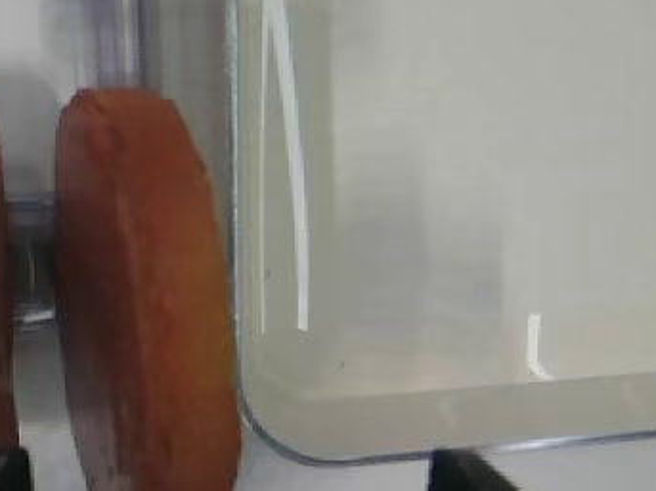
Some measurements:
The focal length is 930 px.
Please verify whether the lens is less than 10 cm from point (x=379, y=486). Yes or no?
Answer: No
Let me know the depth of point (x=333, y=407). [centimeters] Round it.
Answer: 26 cm
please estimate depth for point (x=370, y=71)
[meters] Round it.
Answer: 0.25 m
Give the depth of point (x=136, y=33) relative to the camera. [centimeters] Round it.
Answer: 23 cm
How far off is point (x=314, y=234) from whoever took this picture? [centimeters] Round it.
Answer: 25 cm
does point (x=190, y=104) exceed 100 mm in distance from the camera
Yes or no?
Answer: Yes
